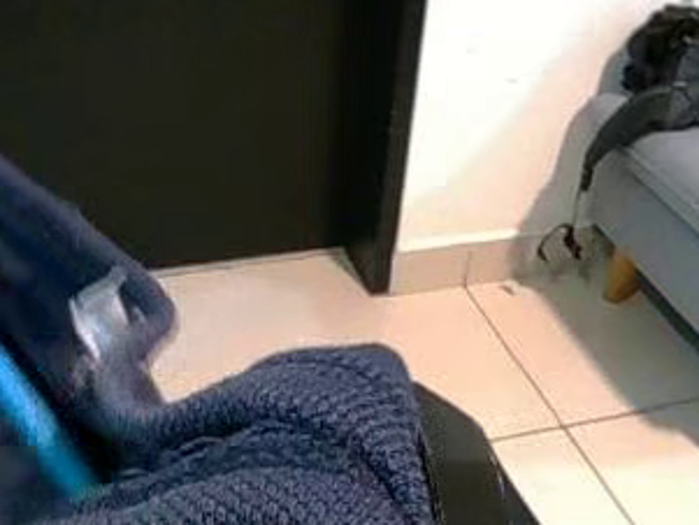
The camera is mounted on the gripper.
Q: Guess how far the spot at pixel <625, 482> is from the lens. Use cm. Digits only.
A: 120
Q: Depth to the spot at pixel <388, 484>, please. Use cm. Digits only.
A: 8
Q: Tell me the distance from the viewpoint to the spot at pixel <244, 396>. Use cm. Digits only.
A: 9
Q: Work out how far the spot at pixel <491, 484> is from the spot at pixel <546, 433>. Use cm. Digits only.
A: 122
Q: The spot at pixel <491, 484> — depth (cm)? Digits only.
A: 8
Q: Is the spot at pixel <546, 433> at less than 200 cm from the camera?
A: yes
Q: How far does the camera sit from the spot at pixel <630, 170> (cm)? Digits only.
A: 128
